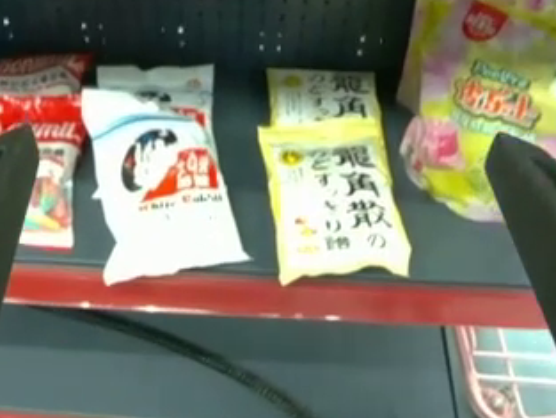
Query: Of the spot at pixel (150, 411) and the spot at pixel (111, 210), which one is farther from the camera?
[a] the spot at pixel (111, 210)
[b] the spot at pixel (150, 411)
Result: [b] the spot at pixel (150, 411)
Query: Which is farther from the spot the photo was taken from, the spot at pixel (231, 274) or the spot at pixel (338, 342)?
[a] the spot at pixel (338, 342)
[b] the spot at pixel (231, 274)
Result: [a] the spot at pixel (338, 342)
Query: Does the spot at pixel (178, 408) appear closer to the camera than the spot at pixel (283, 89) in this picture?
[a] Yes
[b] No
Result: [b] No
